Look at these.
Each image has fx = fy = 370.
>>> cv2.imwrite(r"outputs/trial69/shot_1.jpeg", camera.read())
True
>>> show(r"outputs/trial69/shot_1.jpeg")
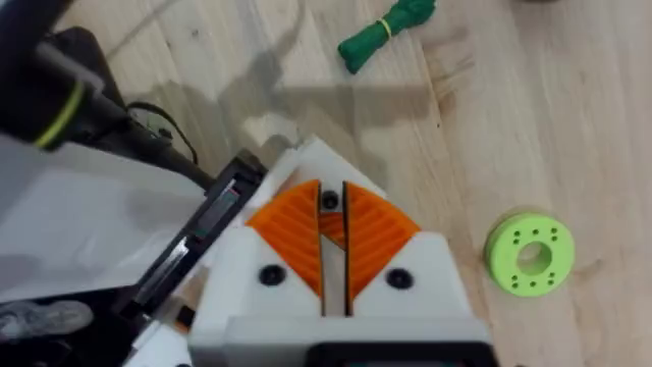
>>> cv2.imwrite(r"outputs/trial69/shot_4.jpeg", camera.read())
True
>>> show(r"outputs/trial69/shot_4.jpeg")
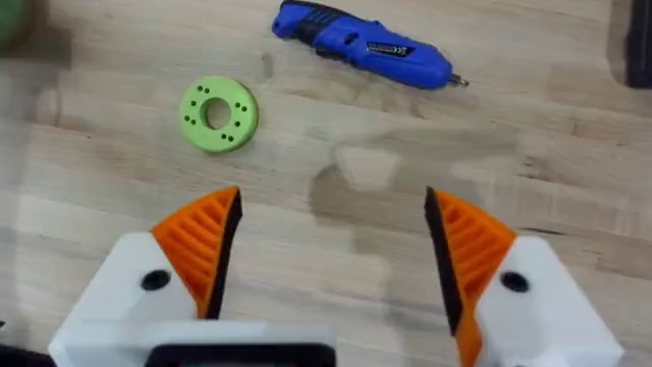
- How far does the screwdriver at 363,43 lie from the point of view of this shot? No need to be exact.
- ~0.40 metres.
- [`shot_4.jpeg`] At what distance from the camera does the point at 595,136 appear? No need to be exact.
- ~0.43 metres.
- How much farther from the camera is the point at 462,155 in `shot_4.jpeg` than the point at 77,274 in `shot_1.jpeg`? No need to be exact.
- 0.30 metres.
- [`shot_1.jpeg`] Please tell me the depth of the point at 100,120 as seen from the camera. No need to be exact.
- ~0.17 metres.
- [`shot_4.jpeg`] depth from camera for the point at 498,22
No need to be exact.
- ~0.43 metres.
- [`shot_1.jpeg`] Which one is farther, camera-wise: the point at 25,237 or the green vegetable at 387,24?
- The green vegetable at 387,24.
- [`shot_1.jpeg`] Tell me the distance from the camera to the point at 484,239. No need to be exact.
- ~0.40 metres.
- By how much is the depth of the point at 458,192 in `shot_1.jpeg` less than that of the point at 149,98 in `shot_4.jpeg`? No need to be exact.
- 0.07 metres.
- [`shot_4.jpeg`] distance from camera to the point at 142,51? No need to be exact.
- ~0.46 metres.
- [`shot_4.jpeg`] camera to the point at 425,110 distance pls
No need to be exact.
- ~0.44 metres.
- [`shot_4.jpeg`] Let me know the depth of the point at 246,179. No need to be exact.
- ~0.46 metres.
